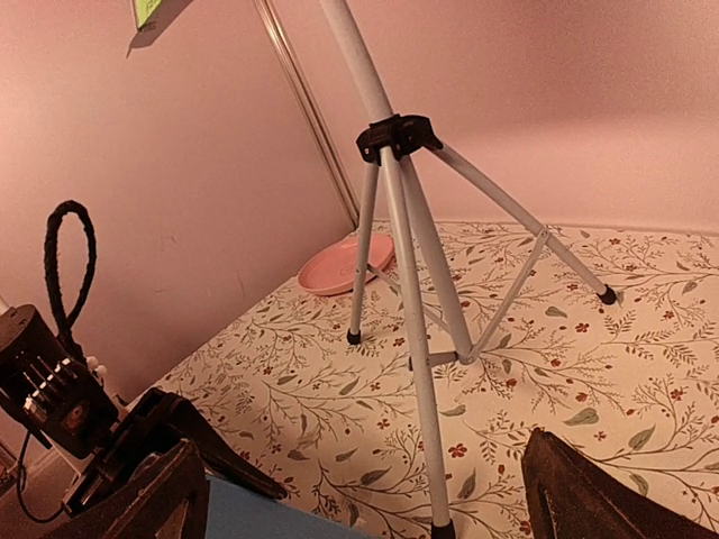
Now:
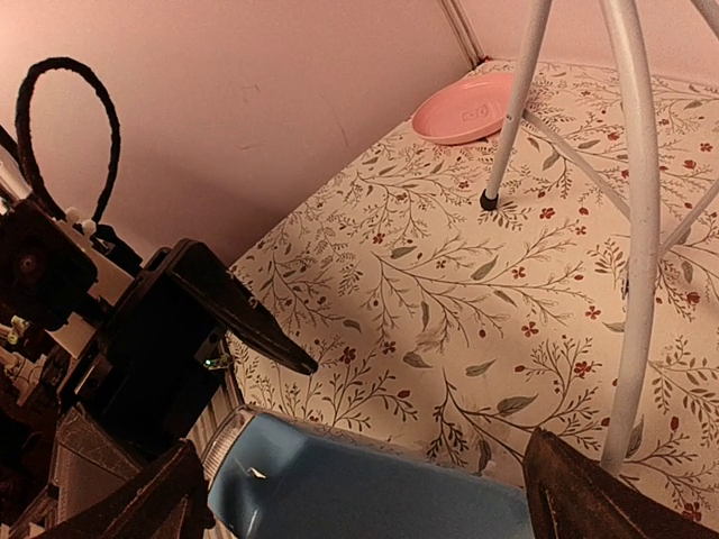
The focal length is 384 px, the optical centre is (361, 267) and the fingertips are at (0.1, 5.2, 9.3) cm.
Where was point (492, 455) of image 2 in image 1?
[359, 513]
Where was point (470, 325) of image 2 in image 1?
[338, 426]
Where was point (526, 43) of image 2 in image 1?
[362, 215]
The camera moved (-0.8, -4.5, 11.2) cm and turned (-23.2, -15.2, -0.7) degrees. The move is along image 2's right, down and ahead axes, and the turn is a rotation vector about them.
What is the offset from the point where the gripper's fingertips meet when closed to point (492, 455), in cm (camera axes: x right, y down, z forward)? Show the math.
Same point in image 1: (359, 513)
Lens distortion: too large to triangulate
Estimated depth: about 24.1 cm
Right of the camera: about 9.4 cm
Down from the camera: about 13.5 cm
From the fingertips = (right, down, depth) - fingertips = (9.4, 13.5, 24.1) - (0.1, 5.2, 9.3) = (9.3, 8.3, 14.8) cm
Would the fingertips close on that exact spot? no
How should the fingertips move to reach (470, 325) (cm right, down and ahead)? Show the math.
Same point in image 1: (338, 426)
Lens distortion: too large to triangulate
Estimated depth: about 32.7 cm
Right of the camera: about 9.6 cm
Down from the camera: about 5.1 cm
From the fingertips = (right, down, depth) - fingertips = (9.6, 5.1, 32.7) - (0.1, 5.2, 9.3) = (9.5, -0.1, 23.4) cm
Would the fingertips close on that exact spot? no
